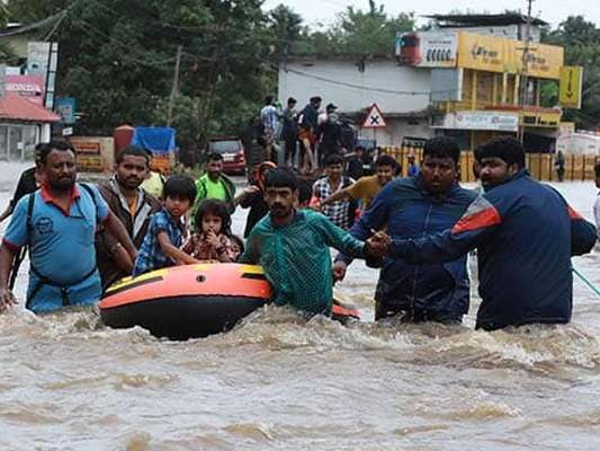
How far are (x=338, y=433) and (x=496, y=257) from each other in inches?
66.2

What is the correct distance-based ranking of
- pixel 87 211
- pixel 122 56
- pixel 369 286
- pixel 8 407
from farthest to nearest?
pixel 122 56 → pixel 369 286 → pixel 87 211 → pixel 8 407

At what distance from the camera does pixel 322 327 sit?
8.84 m

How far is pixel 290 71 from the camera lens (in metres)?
67.0

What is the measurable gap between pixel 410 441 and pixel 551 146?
220 feet

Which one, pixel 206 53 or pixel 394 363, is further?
pixel 206 53

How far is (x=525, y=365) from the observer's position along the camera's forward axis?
26.9 feet

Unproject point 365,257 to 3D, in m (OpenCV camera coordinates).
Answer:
(0.39, 0.19, 8.24)

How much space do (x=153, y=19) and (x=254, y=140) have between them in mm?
36455

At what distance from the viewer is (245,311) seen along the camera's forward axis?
8.89m

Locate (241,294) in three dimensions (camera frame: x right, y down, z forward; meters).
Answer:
(-0.37, 0.44, 8.79)

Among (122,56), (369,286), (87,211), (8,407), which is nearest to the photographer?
(8,407)

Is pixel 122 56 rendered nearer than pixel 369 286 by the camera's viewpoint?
No

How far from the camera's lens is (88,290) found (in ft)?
28.8

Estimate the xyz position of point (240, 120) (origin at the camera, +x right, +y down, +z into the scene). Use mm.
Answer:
(-2547, -4495, 59204)

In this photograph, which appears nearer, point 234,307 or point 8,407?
point 8,407

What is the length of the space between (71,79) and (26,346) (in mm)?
49912

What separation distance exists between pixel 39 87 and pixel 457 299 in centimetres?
4454

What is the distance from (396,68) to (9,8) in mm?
19898

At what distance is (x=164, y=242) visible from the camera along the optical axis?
9.14 meters

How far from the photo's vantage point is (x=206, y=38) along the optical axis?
57381mm

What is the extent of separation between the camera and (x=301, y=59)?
218 feet

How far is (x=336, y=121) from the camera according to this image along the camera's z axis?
21.5 m
